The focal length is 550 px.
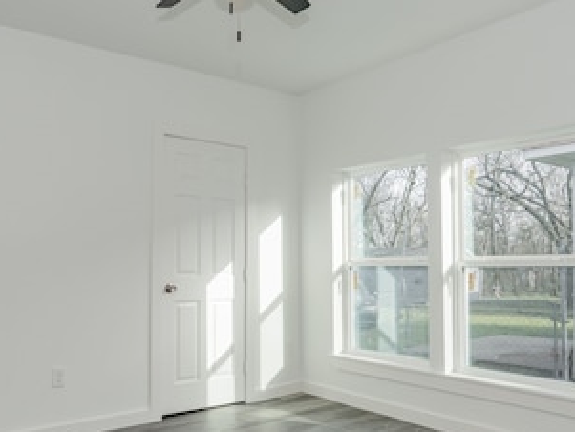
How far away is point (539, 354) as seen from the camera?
3.64 metres

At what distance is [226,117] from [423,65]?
5.04 feet

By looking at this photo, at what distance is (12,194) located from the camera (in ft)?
11.1

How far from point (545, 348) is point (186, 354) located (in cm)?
244

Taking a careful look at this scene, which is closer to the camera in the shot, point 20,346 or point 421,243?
point 20,346

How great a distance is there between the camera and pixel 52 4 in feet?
10.5

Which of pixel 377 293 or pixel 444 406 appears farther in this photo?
pixel 377 293

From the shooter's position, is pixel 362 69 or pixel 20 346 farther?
pixel 362 69

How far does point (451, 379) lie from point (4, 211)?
3.16 metres

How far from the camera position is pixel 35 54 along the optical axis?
356 cm

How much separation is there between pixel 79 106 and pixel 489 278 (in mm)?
3038

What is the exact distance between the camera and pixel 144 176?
4.03 m

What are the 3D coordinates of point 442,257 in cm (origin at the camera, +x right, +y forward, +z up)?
(106, 404, -30)

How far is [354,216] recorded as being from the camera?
4.87 metres

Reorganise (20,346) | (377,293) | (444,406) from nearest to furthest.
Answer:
(20,346), (444,406), (377,293)

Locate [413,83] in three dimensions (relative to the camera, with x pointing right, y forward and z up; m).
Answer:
(0.88, 4.25, 0.95)

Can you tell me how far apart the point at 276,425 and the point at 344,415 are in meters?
0.59

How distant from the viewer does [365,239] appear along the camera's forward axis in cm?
477

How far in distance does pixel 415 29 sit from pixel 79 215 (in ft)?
8.34

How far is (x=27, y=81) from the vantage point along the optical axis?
11.5 ft

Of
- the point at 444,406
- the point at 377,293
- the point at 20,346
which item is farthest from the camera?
the point at 377,293

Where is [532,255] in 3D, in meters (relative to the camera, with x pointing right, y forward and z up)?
(1.51, 3.71, -0.26)

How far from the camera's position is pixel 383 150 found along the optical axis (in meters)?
4.43
